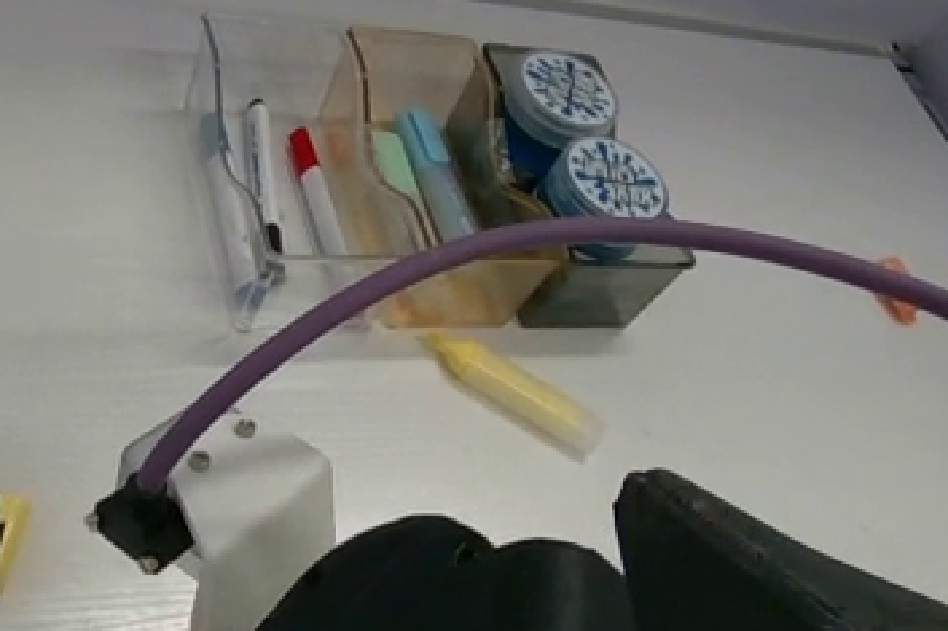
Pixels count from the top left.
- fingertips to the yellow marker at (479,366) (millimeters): 394
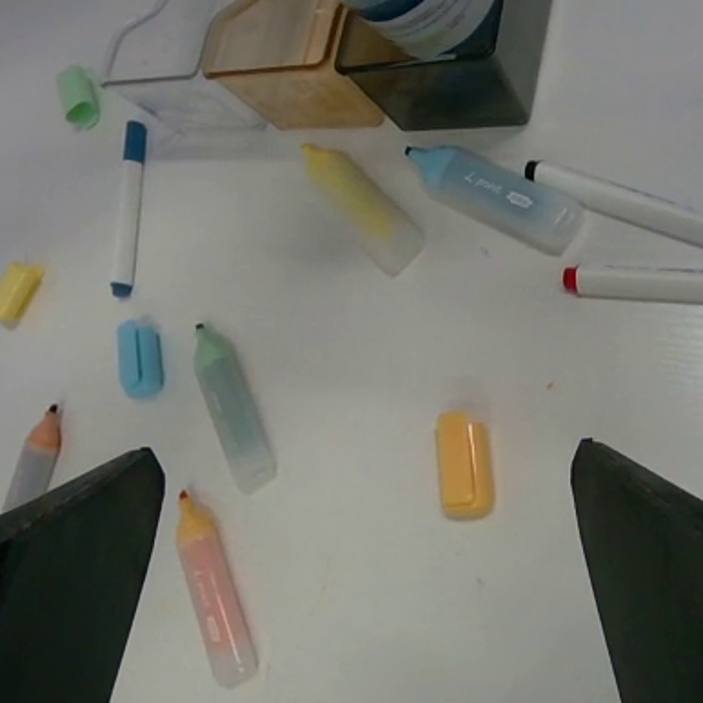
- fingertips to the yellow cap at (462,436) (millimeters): 177
